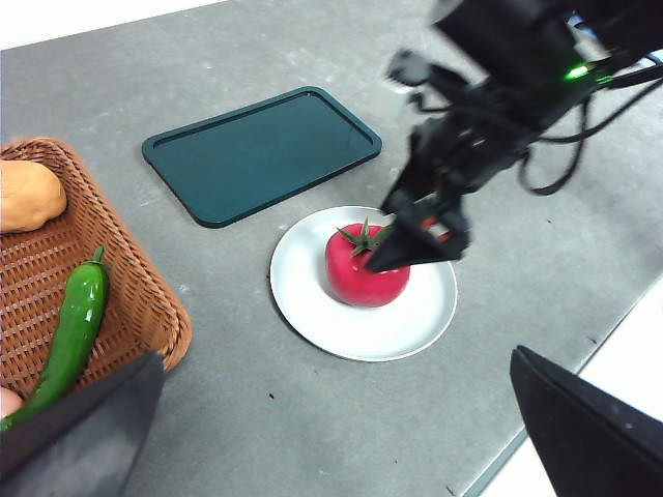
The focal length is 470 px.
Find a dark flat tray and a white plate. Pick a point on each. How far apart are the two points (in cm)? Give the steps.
Dark flat tray: pixel (259, 150), depth ≈ 58.4 cm
White plate: pixel (311, 300), depth ≈ 45.9 cm
Gap across the image ≈ 18.7 cm
Depth gap = 58.4 − 45.9 = 12.5 cm
Distance = √(gap across the image² + depth gap²) = √(18.7² + 12.5²) = 22.5 cm
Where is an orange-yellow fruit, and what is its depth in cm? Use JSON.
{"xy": [26, 195], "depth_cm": 41.8}
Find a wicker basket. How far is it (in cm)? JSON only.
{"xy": [124, 300], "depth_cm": 40.3}
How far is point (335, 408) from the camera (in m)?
0.40
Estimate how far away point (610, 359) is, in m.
0.47
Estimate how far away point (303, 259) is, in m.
0.49
